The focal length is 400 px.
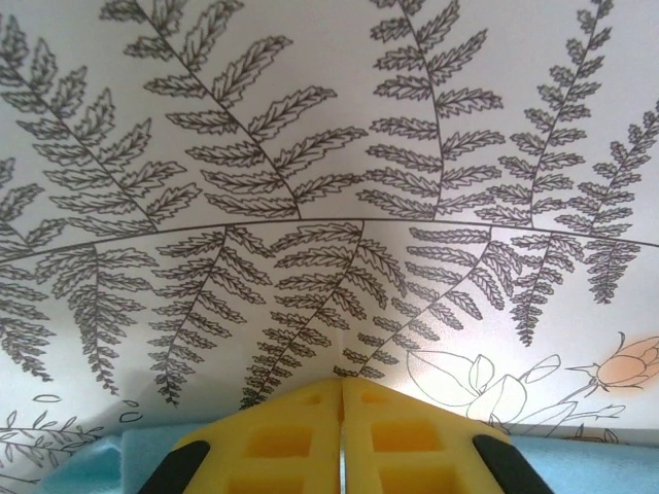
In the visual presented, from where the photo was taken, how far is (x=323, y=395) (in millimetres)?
79

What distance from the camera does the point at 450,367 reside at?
93mm

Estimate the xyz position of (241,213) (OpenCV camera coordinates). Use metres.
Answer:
(-0.016, -0.006, 0.070)

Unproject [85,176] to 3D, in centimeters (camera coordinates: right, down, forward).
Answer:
(-4.0, -1.1, 6.4)

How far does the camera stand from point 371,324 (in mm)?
84

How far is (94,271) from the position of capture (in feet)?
0.23

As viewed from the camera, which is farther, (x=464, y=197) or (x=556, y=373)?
(x=556, y=373)

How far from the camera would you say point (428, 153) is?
0.07 meters

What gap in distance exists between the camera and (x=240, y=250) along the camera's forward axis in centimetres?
7.3

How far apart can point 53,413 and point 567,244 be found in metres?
0.11

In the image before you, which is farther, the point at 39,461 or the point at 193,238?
the point at 39,461

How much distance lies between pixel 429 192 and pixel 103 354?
7.1 cm

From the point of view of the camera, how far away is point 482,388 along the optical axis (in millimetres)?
98

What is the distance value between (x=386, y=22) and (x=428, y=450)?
7.0cm

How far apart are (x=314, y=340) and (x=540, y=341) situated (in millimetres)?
53

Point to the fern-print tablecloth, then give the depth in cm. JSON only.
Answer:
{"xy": [309, 154], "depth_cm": 6.6}

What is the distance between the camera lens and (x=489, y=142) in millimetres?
69
